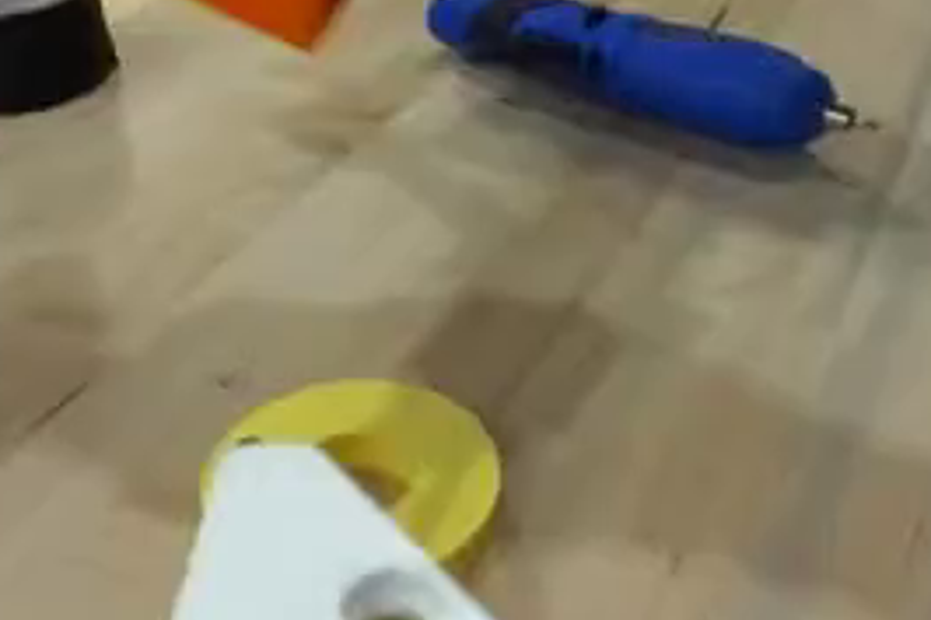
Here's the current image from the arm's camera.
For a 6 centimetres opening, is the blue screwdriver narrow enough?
Yes

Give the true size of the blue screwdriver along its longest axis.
21.4 centimetres

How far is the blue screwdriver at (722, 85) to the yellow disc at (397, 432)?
23.9 centimetres

